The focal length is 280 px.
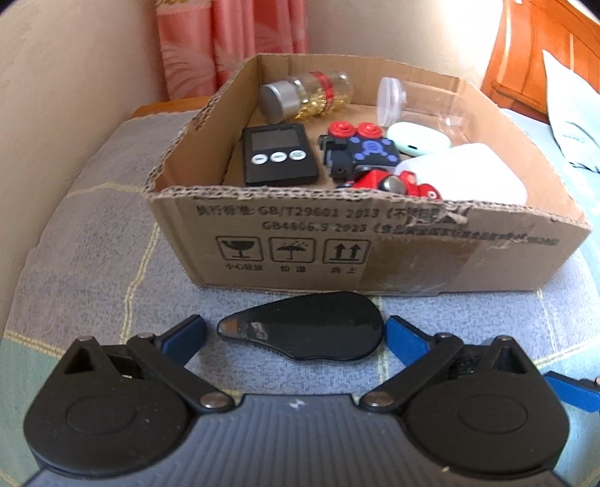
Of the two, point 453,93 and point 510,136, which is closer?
point 510,136

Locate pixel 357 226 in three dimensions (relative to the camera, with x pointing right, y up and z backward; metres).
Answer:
(0.024, 0.010, -0.111)

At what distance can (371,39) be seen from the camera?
2.406 feet

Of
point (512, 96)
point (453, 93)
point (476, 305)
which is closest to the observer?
point (476, 305)

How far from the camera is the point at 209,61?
1.192ft

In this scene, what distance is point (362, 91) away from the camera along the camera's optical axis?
0.278m

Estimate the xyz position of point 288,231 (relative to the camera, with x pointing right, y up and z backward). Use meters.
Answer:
(-0.004, 0.009, -0.115)

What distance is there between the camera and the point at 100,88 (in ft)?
0.810

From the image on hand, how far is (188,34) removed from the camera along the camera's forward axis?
315 millimetres

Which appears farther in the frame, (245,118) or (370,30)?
(370,30)

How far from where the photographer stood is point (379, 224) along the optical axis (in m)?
0.109

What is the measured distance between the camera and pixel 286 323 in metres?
0.140

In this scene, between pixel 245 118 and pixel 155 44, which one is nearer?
pixel 245 118

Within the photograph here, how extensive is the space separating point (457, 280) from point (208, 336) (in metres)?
0.147

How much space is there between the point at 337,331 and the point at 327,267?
0.034 metres

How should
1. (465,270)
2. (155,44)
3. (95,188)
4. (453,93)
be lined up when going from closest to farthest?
(465,270)
(95,188)
(453,93)
(155,44)

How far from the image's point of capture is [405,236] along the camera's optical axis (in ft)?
0.376

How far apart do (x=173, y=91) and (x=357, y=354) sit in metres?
0.507

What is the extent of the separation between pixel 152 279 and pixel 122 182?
0.388ft

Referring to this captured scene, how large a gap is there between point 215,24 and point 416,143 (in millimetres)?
367

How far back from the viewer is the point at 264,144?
0.668 feet

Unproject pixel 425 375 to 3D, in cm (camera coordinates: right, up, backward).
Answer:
(3.7, -3.5, -6.8)

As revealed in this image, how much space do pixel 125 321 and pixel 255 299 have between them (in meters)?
0.086
